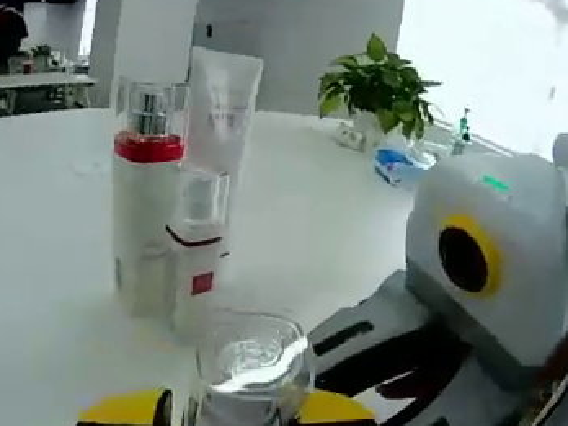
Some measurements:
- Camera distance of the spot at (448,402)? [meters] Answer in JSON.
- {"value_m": 0.104}
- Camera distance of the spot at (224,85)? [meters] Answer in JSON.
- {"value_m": 0.213}
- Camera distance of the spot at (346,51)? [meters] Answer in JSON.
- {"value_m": 2.312}
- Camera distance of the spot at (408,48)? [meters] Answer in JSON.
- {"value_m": 2.028}
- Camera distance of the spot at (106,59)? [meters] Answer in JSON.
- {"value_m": 2.228}
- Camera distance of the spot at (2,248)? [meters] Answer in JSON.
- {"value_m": 0.238}
